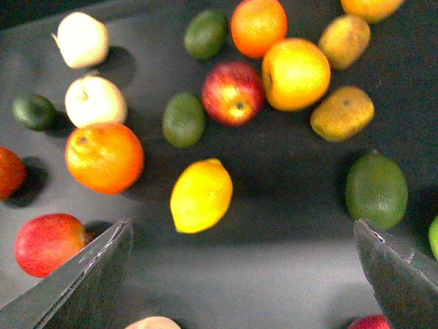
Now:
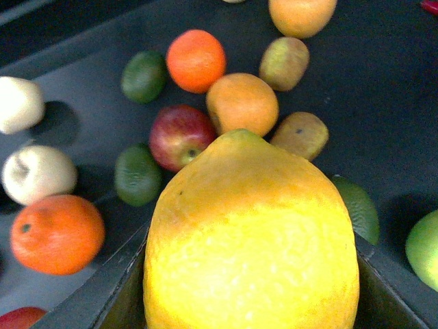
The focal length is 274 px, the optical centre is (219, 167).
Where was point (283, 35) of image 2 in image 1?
[349, 14]
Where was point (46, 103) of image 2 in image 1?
[110, 47]
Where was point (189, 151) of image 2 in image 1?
[238, 104]
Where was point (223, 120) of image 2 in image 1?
[276, 80]
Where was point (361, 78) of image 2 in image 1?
[418, 68]
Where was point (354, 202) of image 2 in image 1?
[388, 175]
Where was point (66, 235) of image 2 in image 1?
[113, 155]
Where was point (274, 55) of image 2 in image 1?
[336, 31]
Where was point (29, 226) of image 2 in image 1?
[84, 139]
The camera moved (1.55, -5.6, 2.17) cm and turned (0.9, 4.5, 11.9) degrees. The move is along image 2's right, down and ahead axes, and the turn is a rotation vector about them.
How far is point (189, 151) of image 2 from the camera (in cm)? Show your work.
In image 1: (238, 104)
Lens distortion: small
Corrected for the turn = (238, 104) rotated by (-0.9, -4.5, -11.9) degrees = (204, 108)
Shift in y = 108 - 151 = -43 px
Pixels from centre = 108 - 167 = -59 px
Depth = (focal length * move down - pixels from centre * move ahead) / shift = (274 * (-5.6) - (-59) * 2.17) / (-43) = (-1534.4 - (-128.03)) / (-43) = -1406.37 / (-43) = 32.7 cm
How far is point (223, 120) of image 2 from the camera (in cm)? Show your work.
In image 1: (276, 80)
Lens distortion: small
Corrected for the turn = (276, 80) rotated by (-0.9, -4.5, -11.9) degrees = (235, 78)
Shift in y = 78 - 120 = -42 px
Pixels from centre = 78 - 167 = -89 px
Depth = (focal length * move down - pixels from centre * move ahead) / shift = (274 * (-5.6) - (-89) * 2.17) / (-42) = (-1534.4 - (-193.13)) / (-42) = -1341.27 / (-42) = 31.9 cm
